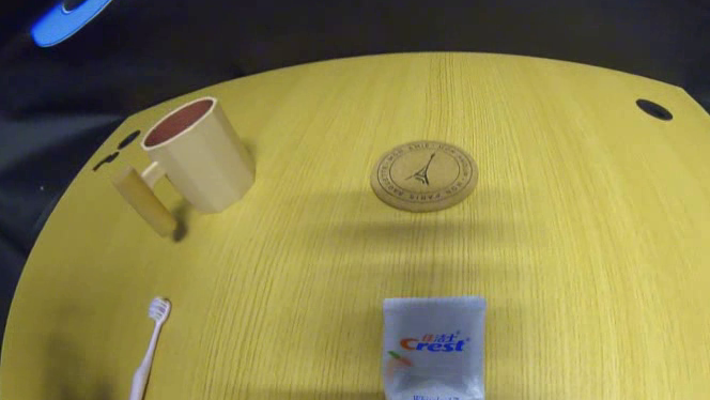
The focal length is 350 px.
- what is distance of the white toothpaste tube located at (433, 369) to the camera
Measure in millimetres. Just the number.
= 107
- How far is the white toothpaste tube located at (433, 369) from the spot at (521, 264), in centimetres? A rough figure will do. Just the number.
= 14
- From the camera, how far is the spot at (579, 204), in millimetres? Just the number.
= 239
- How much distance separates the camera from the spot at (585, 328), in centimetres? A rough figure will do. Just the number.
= 17
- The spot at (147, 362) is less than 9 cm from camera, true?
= Nope
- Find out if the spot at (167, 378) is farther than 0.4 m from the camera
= Nope
